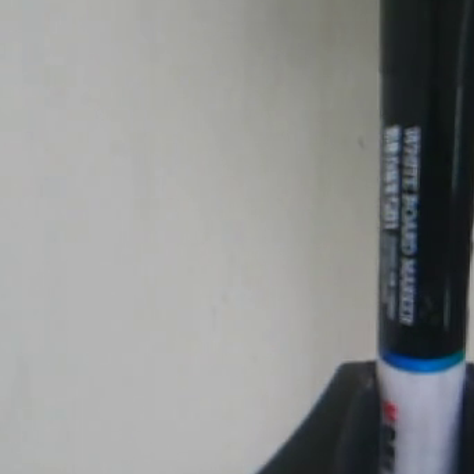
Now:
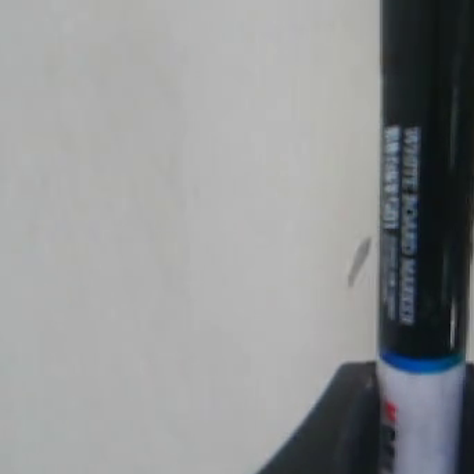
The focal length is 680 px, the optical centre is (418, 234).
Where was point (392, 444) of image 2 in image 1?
moved
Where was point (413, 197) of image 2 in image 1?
moved
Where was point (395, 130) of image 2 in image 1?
moved
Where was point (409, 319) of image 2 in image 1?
moved
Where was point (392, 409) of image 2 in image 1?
moved
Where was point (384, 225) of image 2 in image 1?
moved
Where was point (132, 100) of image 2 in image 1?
out of view
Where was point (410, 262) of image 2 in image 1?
moved
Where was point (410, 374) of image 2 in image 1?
moved
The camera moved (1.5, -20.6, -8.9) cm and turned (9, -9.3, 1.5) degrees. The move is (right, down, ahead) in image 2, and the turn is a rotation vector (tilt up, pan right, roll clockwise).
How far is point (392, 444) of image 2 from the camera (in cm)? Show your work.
In image 1: it moved, so can't triangulate
Depth by eye ≈ 10.7 cm
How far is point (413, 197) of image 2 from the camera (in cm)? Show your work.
In image 1: it moved, so can't triangulate
Depth by eye ≈ 9.1 cm
